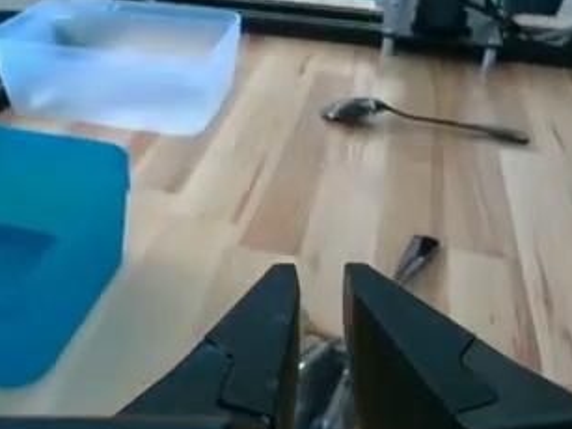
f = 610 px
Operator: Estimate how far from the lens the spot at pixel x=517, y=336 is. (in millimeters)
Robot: 325 mm
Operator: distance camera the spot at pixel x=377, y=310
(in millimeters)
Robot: 85 mm
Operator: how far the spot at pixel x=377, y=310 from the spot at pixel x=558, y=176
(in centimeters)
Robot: 42.4 cm
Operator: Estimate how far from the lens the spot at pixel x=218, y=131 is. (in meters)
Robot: 0.490 m
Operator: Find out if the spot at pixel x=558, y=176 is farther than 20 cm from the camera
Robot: yes
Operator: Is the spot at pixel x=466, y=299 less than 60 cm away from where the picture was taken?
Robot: yes
